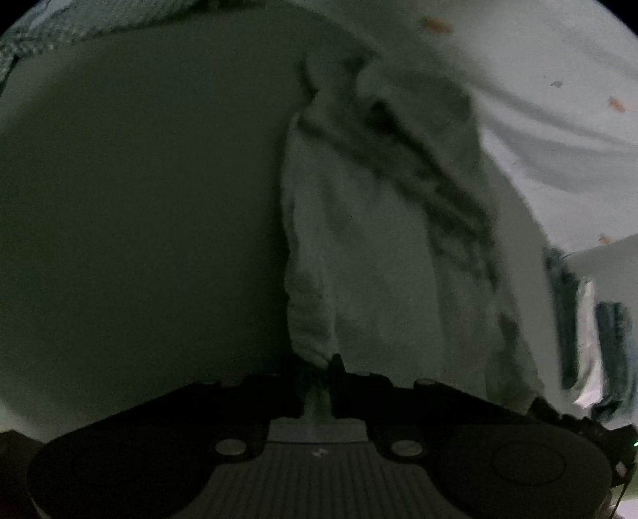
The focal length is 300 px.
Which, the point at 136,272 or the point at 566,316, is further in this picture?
the point at 566,316

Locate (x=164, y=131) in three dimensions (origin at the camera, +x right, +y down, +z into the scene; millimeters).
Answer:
(-120, -125, 189)

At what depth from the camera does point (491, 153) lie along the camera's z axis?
0.60 m

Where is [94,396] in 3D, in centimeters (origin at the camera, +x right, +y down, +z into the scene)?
(-12.7, 6.0, 12.7)

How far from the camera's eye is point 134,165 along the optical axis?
17.1cm

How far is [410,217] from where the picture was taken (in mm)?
291

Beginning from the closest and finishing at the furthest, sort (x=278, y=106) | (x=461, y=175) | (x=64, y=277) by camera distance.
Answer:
(x=64, y=277)
(x=278, y=106)
(x=461, y=175)

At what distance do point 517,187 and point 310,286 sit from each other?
0.78 meters

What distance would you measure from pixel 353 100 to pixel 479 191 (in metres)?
0.19

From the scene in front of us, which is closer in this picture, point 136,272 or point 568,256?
point 136,272

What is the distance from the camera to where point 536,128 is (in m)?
0.48

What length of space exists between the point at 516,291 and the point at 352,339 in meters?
0.40

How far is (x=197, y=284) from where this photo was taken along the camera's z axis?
17.9 cm

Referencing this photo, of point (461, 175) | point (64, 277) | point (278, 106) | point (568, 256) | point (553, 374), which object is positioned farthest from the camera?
point (568, 256)

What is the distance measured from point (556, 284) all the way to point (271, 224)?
28.23 inches

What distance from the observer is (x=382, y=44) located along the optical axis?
42.3cm

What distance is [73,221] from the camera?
0.14 m

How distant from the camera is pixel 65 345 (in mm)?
124

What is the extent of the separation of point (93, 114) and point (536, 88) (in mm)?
740

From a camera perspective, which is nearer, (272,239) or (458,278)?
(272,239)

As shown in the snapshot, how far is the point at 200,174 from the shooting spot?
19.8cm

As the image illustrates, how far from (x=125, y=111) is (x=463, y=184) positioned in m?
0.36

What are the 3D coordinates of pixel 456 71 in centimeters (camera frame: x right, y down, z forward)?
(28.9, -45.7, 45.1)
